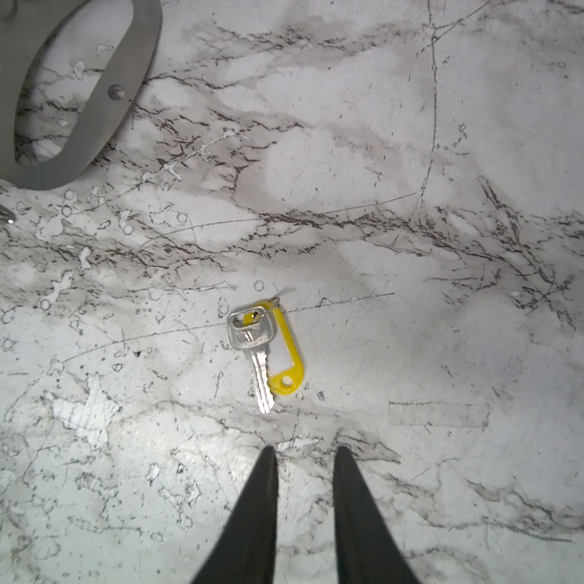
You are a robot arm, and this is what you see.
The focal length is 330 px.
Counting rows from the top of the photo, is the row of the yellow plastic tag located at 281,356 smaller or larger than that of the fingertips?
Smaller.
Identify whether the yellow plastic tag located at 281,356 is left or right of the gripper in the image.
left
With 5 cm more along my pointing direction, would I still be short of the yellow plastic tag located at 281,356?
Yep.
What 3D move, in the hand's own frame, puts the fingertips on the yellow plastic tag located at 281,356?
Left 1.3 cm; down 2.7 cm; forward 7.9 cm.
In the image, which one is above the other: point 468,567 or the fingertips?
The fingertips.
